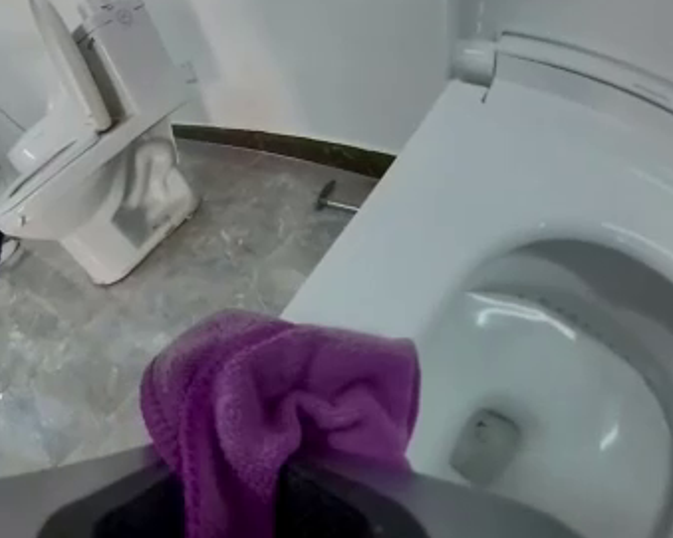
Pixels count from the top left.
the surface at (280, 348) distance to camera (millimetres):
101
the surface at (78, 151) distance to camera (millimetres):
575
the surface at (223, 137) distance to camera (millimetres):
1312
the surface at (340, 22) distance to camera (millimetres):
663
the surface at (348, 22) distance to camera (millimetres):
655
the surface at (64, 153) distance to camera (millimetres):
590
